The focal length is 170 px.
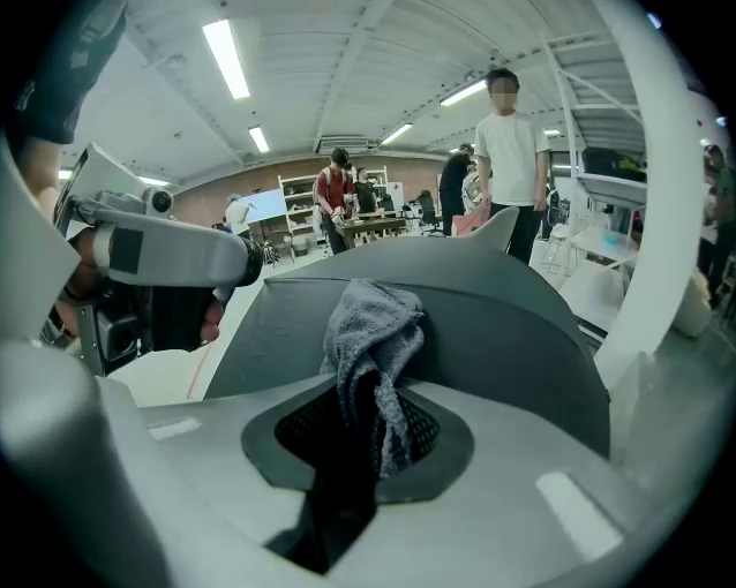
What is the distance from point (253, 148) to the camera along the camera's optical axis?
117.77 inches

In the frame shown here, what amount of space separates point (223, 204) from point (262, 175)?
1374mm

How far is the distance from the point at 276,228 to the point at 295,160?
2.041m

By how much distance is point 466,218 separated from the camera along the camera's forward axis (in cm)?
205.0

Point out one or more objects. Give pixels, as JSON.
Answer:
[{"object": "cloth", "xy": [372, 326]}, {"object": "umbrella", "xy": [483, 309]}]

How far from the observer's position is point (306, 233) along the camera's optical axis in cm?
468.5

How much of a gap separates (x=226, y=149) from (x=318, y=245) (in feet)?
10.759

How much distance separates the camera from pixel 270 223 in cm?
425.8

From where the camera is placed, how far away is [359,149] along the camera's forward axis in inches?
162.83

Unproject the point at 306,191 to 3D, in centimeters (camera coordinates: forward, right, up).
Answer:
(416.9, -167.3, 277.0)

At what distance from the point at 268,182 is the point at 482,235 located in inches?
211.53

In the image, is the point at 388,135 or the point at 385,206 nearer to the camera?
the point at 388,135

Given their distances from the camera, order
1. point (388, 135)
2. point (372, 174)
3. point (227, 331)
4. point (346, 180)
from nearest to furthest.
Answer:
point (227, 331) → point (346, 180) → point (388, 135) → point (372, 174)

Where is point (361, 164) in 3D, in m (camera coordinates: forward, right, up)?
(4.426, -0.177, 3.833)

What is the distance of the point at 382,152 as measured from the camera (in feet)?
14.411

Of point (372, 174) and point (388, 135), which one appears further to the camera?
point (372, 174)

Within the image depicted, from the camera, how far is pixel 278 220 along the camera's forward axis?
4.301m

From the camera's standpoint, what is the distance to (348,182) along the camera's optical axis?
188.3 cm
